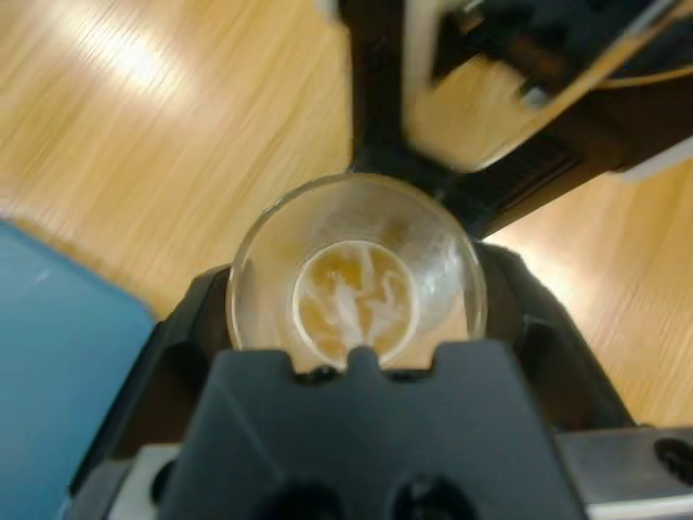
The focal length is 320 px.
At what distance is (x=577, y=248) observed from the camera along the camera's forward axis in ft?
0.673

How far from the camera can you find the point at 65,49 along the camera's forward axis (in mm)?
207

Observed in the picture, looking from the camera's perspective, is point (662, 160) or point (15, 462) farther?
point (15, 462)

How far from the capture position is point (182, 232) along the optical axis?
198 mm

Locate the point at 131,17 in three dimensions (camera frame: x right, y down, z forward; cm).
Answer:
(-15.1, -17.8, 21.1)

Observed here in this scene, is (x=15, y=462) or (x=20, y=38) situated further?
(x=20, y=38)

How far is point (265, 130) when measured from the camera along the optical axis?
0.677 feet

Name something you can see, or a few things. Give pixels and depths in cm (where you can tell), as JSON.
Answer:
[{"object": "glass", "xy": [357, 276]}, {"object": "coffee", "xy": [353, 304]}, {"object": "blue tray", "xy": [53, 358], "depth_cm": 18.5}]

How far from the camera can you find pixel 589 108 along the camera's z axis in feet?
0.252

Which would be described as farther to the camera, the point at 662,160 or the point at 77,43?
the point at 77,43

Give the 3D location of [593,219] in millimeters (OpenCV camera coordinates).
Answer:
(156, -40, 208)

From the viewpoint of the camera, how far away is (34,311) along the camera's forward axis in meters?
0.187

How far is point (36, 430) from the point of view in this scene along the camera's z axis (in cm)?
18.1

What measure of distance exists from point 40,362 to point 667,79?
0.289 m

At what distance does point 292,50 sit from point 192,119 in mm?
81

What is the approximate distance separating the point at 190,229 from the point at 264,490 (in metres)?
0.190

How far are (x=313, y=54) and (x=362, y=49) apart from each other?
0.149m

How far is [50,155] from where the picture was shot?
19.9 centimetres
